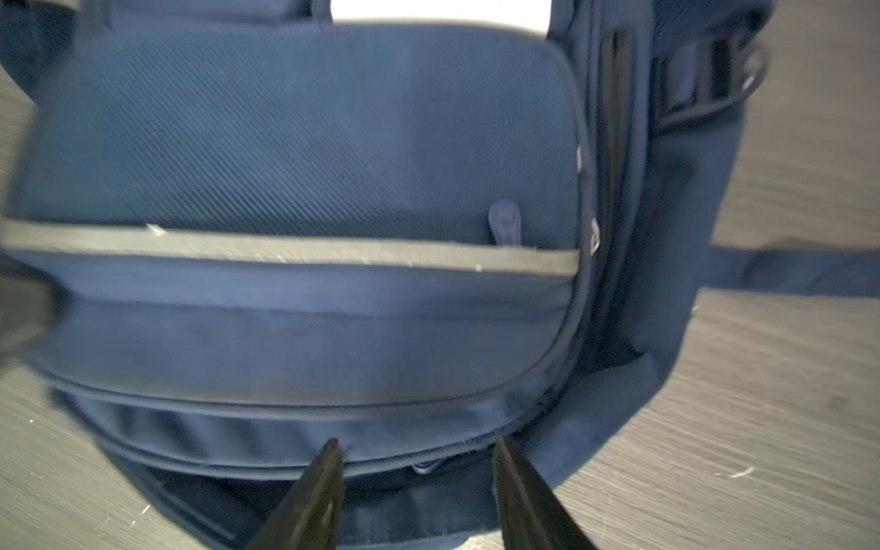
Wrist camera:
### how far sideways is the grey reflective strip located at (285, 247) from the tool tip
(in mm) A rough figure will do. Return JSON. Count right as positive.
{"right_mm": -54}

